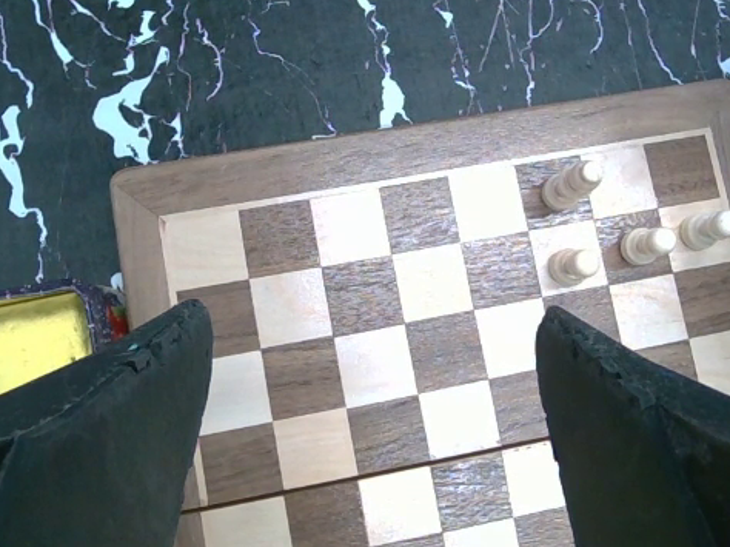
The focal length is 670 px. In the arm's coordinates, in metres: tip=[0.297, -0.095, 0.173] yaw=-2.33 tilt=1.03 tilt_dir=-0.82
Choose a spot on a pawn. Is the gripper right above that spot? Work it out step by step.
Pawn: at (650, 241)
Spot straight below the gripper: (348, 327)
Gap right in the image ≈ 0.124 m
Gap up in the image ≈ 0.035 m
Image right, in the arm's axes = (cos(yaw), sin(yaw)) = (cos(-2.33), sin(-2.33)) = (-0.688, -0.725)
Image up, in the arm's axes = (-sin(yaw), cos(yaw)) = (0.725, -0.688)
Move = gap right × image right + gap up × image up = 0.124 × (-0.688, -0.725) + 0.035 × (0.725, -0.688) = (-0.060, -0.114) m
New position = tip + move = (0.297, -0.095) + (-0.060, -0.114) = (0.237, -0.209) m
Distance to move = √((-0.060)² + (-0.114)²) = 0.129 m
Lined up (within 0.02 m)? 0.129 ≥ 0.02, so no
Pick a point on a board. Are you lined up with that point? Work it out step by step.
Board: at (359, 247)
Spot straight below the gripper: (348, 327)
Gap right in the image ≈ 0.004 m
Gap up in the image ≈ 0.035 m
Image right, in the arm's axes = (cos(yaw), sin(yaw)) = (cos(-2.33), sin(-2.33)) = (-0.688, -0.725)
Image up, in the arm's axes = (-sin(yaw), cos(yaw)) = (0.725, -0.688)
Move = gap right × image right + gap up × image up = 0.004 × (-0.688, -0.725) + 0.035 × (0.725, -0.688) = (0.023, -0.027) m
New position = tip + move = (0.297, -0.095) + (0.023, -0.027) = (0.320, -0.122) m
Distance to move = √(0.023² + (-0.027)²) = 0.035 m
Lined up (within 0.02 m)? 0.035 ≥ 0.02, so no
